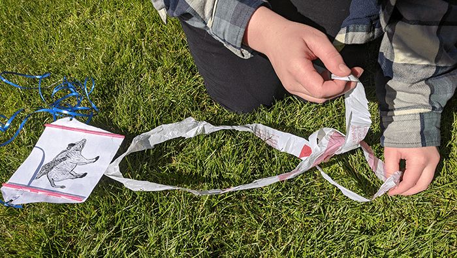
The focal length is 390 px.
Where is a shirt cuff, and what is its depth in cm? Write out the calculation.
Pixel: (410, 130)
Opposite edges: (382, 130), (439, 129)
Size in the image = sqrt((439 - 382)^2 + (130 - 129)^2) = 57 px
Physical size: about 8.8 cm
Depth = focal length * physical size / size in the image = 390 * 8.8 / 57 = 60.2 cm
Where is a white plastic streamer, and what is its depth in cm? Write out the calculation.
Pixel: (277, 140)
Opposite edges: (107, 169), (399, 172)
Size in the image = sqrt((399 - 107)^2 + (172 - 169)^2) = 292 px
Physical size: about 48.2 cm
Depth = focal length * physical size / size in the image = 390 * 48.2 / 292 = 64.4 cm
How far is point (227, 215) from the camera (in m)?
0.634
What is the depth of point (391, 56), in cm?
63.2
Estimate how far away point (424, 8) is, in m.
0.589
